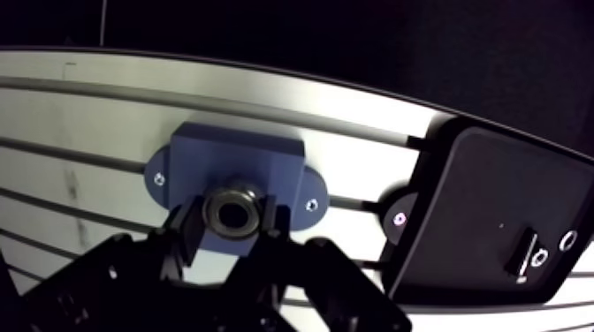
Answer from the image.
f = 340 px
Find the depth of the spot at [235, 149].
About 17.9 cm from the camera.

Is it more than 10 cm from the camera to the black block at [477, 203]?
yes

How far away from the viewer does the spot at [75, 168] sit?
I'd say 21.0 cm.

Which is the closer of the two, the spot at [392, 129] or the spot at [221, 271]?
Pretty sure it's the spot at [392, 129].

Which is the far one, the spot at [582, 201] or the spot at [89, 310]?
The spot at [582, 201] is further away.

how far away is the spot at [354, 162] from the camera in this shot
Estimated at 21.0 cm.

